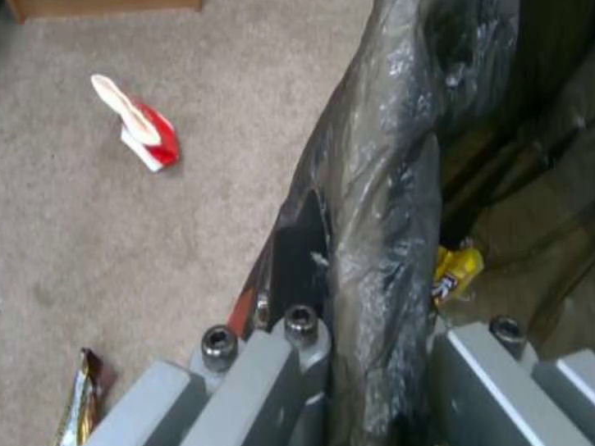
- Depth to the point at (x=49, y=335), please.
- 51.8 cm.
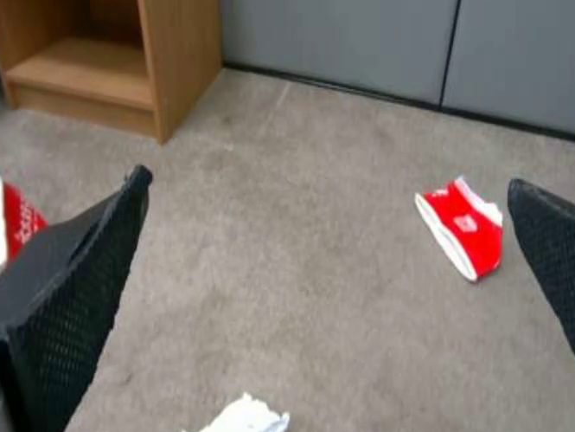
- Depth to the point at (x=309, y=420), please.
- 50.1 cm.
